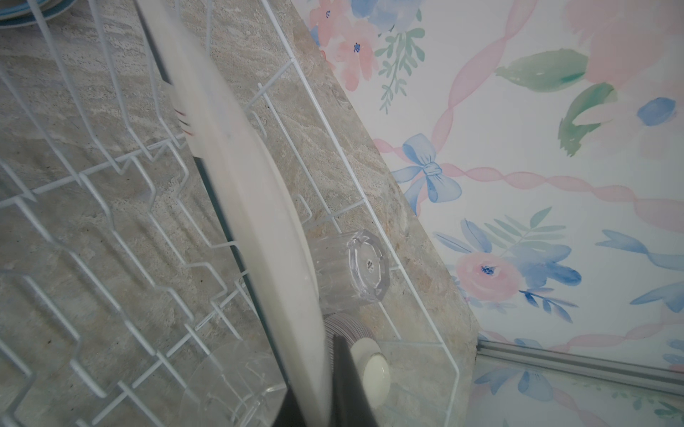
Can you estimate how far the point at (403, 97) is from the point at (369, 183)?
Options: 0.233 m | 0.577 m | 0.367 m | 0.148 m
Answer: 0.148 m
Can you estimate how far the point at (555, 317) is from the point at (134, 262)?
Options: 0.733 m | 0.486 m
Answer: 0.733 m
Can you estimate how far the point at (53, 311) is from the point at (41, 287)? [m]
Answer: 0.019 m.
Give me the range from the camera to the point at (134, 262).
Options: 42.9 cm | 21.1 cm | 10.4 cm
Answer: 21.1 cm
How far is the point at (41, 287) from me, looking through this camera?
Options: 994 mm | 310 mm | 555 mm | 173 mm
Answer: 173 mm
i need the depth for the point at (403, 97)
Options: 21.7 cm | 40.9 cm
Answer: 40.9 cm
